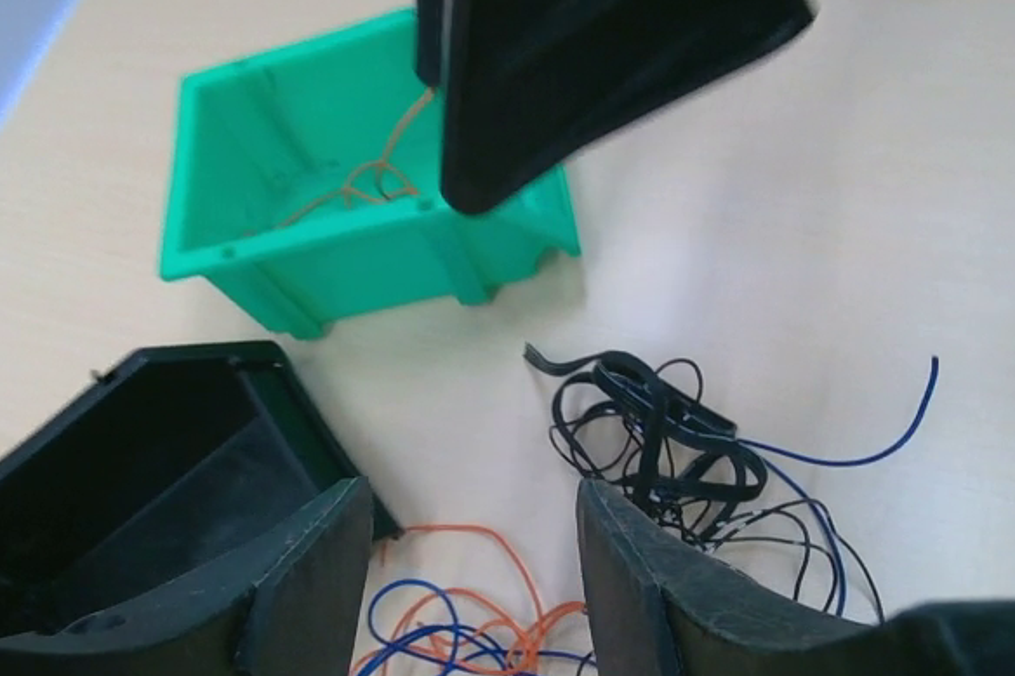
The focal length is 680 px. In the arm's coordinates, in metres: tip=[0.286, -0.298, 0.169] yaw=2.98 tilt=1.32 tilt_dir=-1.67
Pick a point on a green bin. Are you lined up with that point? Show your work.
Green bin: pixel (275, 124)
Where the gripper would land if lowered straight down: (582, 597)
Offset right in the picture ≈ -0.138 m
Offset up in the picture ≈ 0.241 m
Picture right, in the arm's axes = (cos(yaw), sin(yaw)) = (cos(2.98), sin(2.98)) = (-0.987, 0.161)
Picture up, in the arm's axes = (-sin(yaw), cos(yaw)) = (-0.161, -0.987)
Move = offset right × picture right + offset up × picture up = -0.138 × (-0.987, 0.161) + 0.241 × (-0.161, -0.987) = (0.097, -0.260) m
New position = tip + move = (0.286, -0.298) + (0.097, -0.260) = (0.383, -0.558) m
Distance to move = √(0.097² + (-0.260)²) = 0.278 m
Lined up (within 0.02 m)? 0.278 ≥ 0.02, so no
